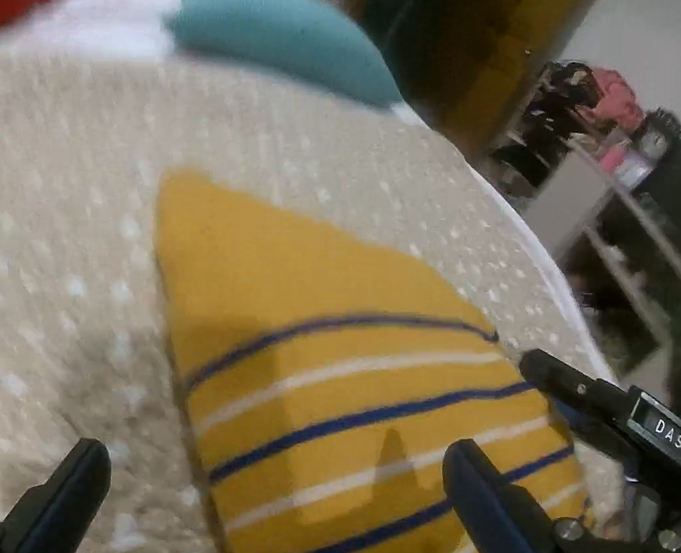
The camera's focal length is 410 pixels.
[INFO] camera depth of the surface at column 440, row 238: 41.7 cm
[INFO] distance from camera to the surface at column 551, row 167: 190.2 cm
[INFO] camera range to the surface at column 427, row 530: 12.2 cm
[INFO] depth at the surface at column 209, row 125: 37.3 cm
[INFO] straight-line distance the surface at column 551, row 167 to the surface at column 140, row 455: 222.9 cm
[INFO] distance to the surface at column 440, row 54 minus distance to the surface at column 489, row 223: 223.3 cm
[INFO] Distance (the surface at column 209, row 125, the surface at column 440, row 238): 25.9 cm
